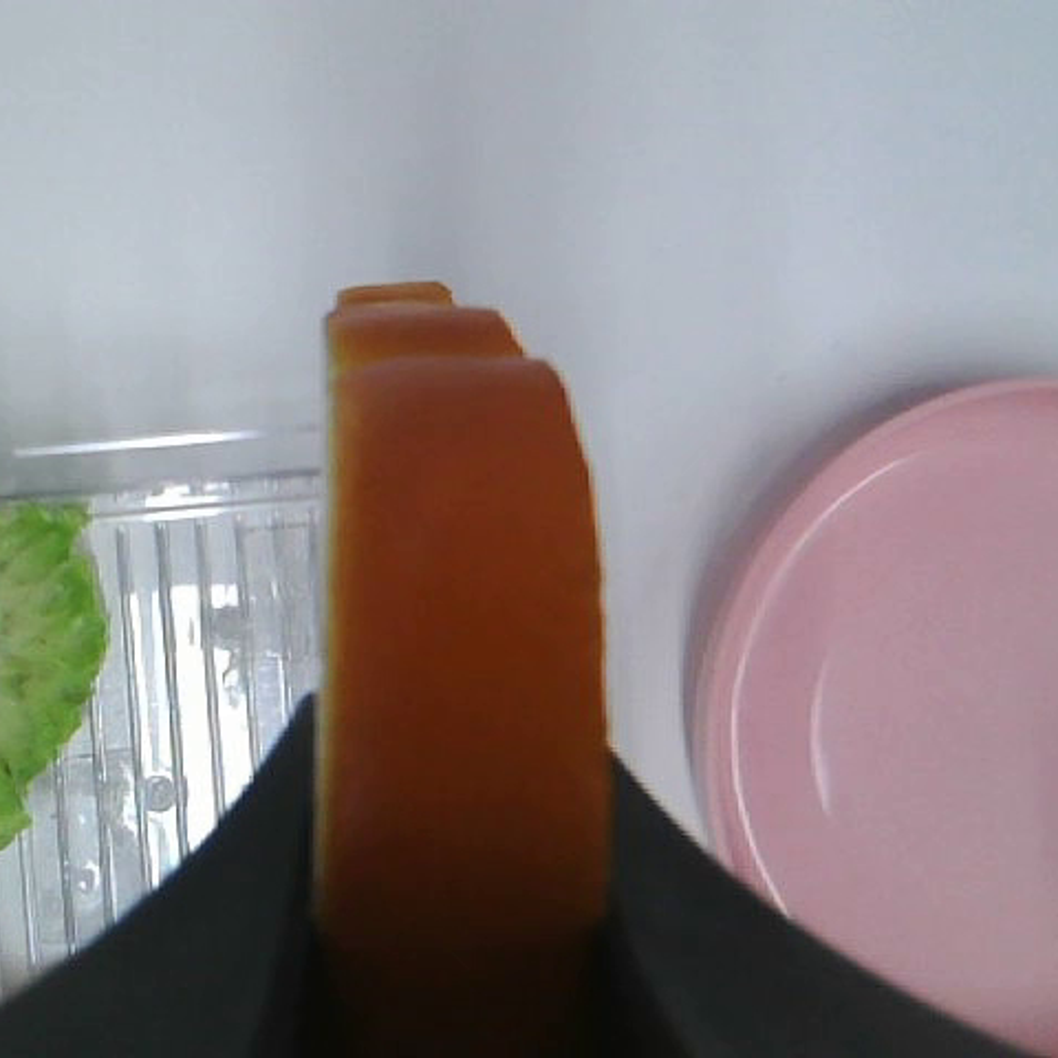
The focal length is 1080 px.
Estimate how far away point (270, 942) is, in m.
0.07
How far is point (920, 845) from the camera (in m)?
0.33
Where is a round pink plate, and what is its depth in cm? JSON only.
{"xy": [915, 754], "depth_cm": 32.8}
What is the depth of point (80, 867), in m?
0.31
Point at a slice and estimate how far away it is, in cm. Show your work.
Position in the image: (461, 748)
Endpoints: (324, 689), (600, 695)
Size in the image = √((600 - 324)² + (695 - 689)²) = 276 px
Real size ≈ 1.9 cm
Depth = focal length · real size / size in the image = 1080 · 1.9 / 276 = 7.4 cm
